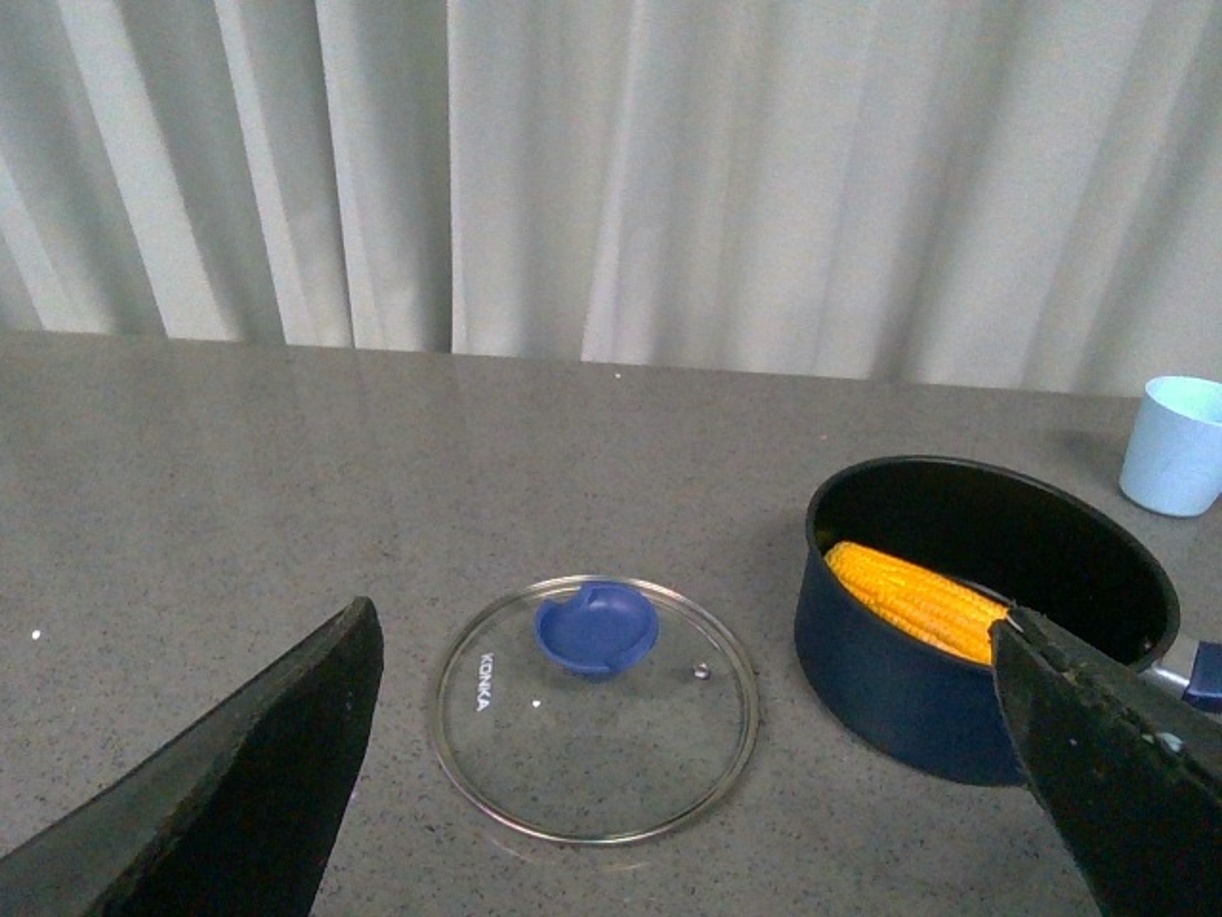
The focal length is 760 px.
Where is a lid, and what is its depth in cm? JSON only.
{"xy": [596, 711], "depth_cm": 38.5}
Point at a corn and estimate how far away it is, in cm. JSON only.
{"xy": [936, 610], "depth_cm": 36.9}
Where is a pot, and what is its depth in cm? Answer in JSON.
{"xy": [1012, 535], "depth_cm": 43.8}
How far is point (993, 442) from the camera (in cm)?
63.2
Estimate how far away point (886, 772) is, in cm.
36.0
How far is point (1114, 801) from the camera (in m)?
0.078
